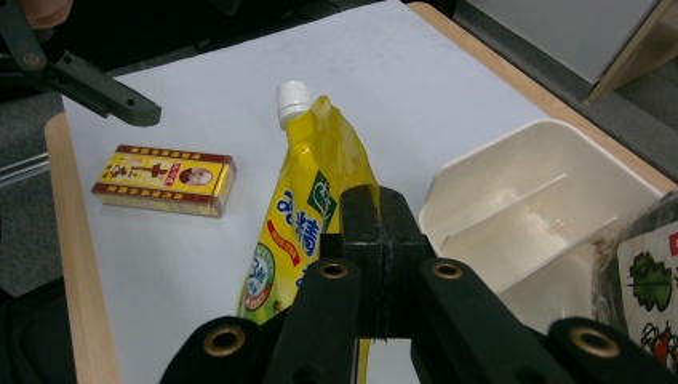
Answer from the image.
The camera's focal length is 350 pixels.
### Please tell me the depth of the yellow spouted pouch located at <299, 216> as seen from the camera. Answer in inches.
7.1in.

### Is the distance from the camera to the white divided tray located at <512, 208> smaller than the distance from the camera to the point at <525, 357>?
No.

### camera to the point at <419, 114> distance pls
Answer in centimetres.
41.3cm.

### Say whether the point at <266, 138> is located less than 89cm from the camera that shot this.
Yes.

